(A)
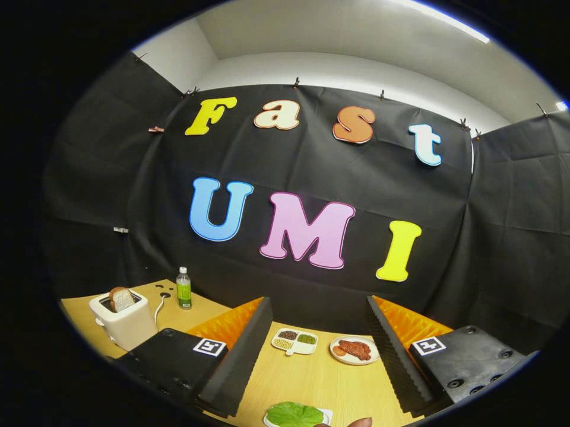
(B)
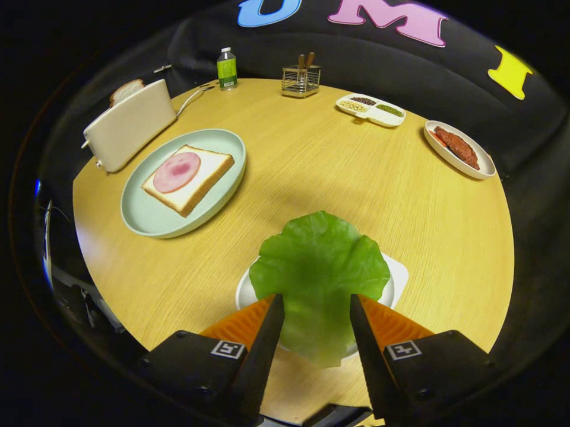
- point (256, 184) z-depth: 10.2 inches
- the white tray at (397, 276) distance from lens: 6.5 inches
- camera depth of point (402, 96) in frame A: 31.6 inches
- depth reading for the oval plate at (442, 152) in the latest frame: 10.2 inches
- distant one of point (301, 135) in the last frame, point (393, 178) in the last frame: point (301, 135) in the last frame
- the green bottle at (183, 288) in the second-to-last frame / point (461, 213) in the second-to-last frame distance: 51.9 inches
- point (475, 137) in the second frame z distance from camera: 13.3 inches
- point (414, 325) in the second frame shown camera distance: 3.0 inches
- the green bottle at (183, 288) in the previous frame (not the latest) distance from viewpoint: 25.8 inches
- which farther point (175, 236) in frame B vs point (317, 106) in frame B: point (317, 106) in frame B
